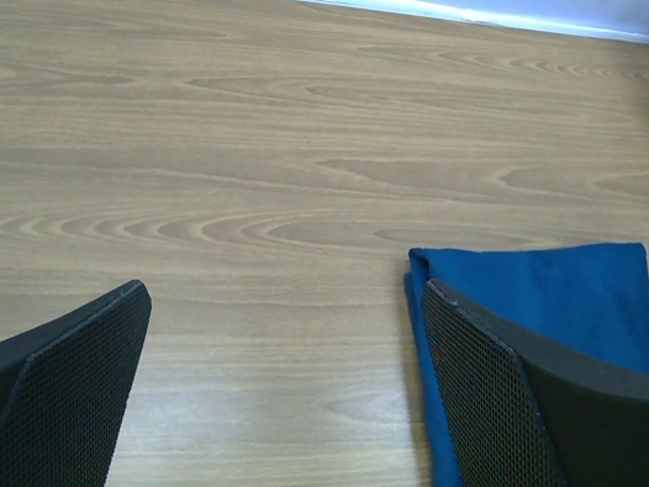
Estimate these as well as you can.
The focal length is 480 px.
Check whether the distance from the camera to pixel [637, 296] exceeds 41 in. No
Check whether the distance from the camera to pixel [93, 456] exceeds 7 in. No
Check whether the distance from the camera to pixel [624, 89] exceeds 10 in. Yes
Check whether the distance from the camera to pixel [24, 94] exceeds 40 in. No
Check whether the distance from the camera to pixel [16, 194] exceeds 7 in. Yes
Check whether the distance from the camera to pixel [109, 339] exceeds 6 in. No
